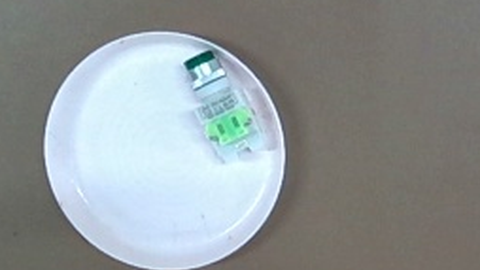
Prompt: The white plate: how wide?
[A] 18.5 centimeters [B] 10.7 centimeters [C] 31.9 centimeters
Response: A

